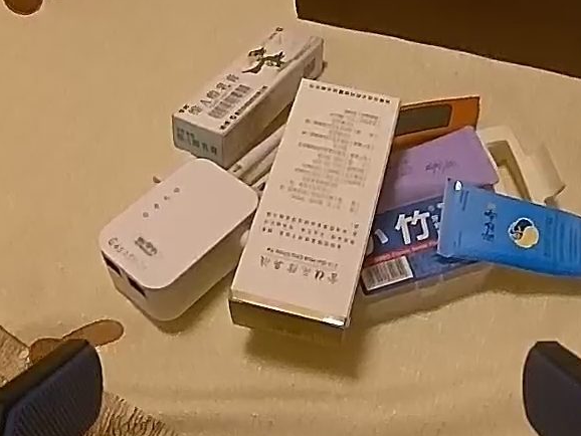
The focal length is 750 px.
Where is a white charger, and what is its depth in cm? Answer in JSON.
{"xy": [171, 248], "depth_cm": 39.7}
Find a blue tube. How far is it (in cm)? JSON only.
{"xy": [489, 225], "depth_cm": 41.1}
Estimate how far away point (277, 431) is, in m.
0.378
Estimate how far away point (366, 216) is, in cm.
38.2
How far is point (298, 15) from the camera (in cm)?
56.8
